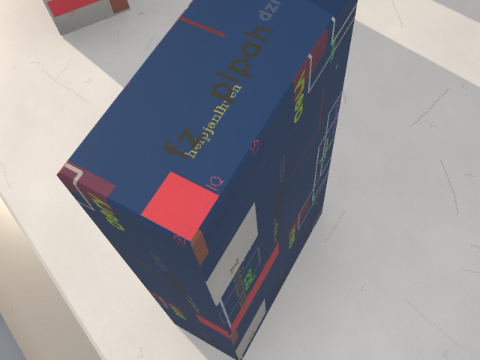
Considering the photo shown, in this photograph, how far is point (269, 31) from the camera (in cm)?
14.5

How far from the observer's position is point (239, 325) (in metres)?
0.218

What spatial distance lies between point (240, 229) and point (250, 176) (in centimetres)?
2.0

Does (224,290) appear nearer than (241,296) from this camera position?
Yes

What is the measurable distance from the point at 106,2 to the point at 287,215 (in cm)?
22.5

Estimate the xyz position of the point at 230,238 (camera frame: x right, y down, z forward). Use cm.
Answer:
(-0.2, 1.6, 14.7)

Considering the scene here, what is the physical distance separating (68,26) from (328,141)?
22.4cm

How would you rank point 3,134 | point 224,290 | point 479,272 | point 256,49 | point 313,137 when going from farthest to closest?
point 3,134
point 479,272
point 313,137
point 224,290
point 256,49

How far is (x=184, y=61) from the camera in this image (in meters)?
0.143

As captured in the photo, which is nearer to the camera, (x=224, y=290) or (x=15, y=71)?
(x=224, y=290)

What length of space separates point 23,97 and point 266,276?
212mm

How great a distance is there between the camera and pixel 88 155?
132 millimetres

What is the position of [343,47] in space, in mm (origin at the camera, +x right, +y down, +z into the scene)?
(32, -40, 169)

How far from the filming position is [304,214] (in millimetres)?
245

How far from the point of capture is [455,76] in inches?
13.14

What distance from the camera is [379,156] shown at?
31.3 cm

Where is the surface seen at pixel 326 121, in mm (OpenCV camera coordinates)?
(31, -21, 197)

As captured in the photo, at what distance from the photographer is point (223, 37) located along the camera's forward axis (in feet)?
0.477

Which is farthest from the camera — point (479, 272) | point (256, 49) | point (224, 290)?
point (479, 272)

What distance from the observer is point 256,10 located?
0.488 feet

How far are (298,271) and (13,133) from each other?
0.191 metres
